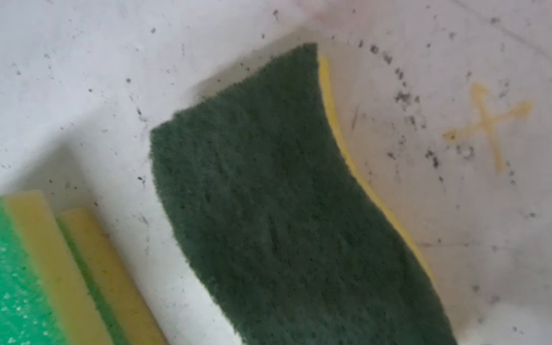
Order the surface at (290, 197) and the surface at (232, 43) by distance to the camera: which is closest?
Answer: surface at (290, 197)
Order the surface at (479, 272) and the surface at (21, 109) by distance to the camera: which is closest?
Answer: surface at (479, 272)
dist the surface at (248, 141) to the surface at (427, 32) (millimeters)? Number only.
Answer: 67
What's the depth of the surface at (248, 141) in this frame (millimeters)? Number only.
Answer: 109
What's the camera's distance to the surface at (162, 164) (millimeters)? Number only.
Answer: 121
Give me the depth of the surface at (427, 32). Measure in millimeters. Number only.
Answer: 110
